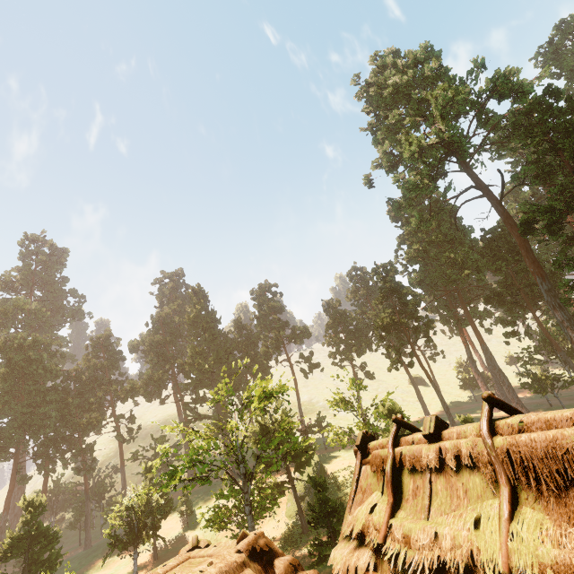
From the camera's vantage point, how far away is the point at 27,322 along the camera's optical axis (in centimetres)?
5219

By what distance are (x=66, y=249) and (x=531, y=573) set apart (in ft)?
295

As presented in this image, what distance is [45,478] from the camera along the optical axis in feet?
129

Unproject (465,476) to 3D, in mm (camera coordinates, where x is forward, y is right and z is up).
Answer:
(4129, 2574, -2729)

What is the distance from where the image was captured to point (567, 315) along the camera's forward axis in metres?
27.8

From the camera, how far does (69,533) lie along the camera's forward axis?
155ft

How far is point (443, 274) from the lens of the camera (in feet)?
148

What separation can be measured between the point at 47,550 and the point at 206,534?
14788mm

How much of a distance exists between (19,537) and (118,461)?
52.0m

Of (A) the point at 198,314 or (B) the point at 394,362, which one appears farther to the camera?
(A) the point at 198,314

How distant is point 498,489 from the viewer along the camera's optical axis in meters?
3.68

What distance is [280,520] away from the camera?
31.0 m

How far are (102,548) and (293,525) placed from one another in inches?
959

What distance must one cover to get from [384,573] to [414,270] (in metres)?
49.2

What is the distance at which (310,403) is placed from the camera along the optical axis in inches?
2783

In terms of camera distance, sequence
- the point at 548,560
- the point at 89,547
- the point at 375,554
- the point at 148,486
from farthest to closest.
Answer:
the point at 89,547 > the point at 148,486 > the point at 375,554 > the point at 548,560

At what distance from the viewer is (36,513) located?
21828 mm

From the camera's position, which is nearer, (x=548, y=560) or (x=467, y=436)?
(x=548, y=560)

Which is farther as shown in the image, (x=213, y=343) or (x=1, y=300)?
(x=1, y=300)

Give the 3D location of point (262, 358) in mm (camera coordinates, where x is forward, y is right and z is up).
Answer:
(51125, -4394, -12701)

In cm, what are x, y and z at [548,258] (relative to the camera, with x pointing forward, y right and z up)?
(3956, 3604, 389)

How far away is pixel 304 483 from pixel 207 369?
75.3 feet

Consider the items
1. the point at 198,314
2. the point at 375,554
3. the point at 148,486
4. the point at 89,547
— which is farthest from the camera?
the point at 198,314
